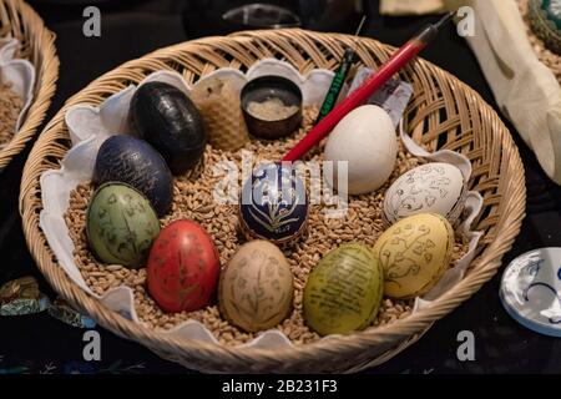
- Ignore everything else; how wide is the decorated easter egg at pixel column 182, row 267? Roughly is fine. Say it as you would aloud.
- Forty-two millimetres.
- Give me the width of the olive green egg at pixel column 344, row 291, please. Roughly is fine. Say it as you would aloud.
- Forty-four millimetres.
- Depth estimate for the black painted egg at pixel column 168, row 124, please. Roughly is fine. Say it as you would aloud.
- Seven hundred fifty-one millimetres.
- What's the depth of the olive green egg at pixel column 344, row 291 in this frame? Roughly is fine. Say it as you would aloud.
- Six hundred sixty-nine millimetres.
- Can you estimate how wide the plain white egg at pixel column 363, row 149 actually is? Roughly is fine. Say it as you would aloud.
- Forty-eight millimetres.
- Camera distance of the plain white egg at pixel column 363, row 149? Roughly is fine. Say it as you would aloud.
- Seven hundred forty-nine millimetres.
